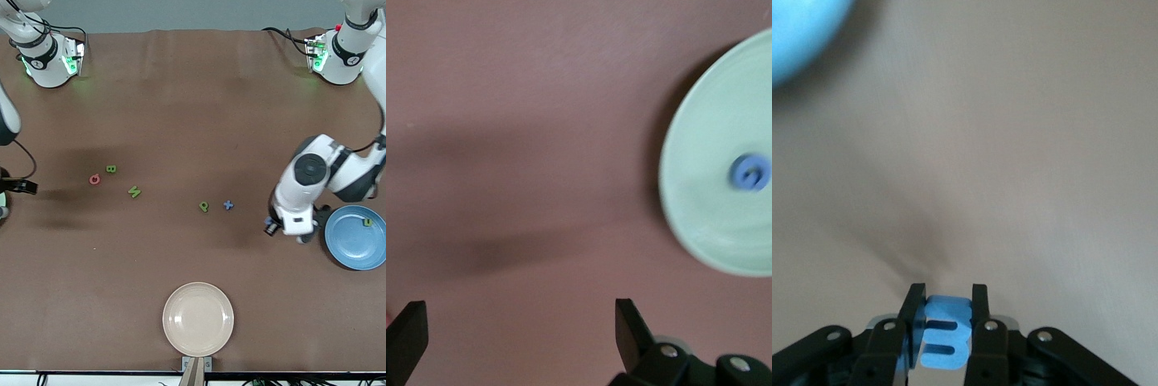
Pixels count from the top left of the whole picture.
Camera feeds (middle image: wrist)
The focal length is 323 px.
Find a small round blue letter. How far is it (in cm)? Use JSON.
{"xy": [749, 173], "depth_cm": 26.2}
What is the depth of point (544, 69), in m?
0.243
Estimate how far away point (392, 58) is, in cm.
23.5
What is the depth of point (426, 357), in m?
0.311
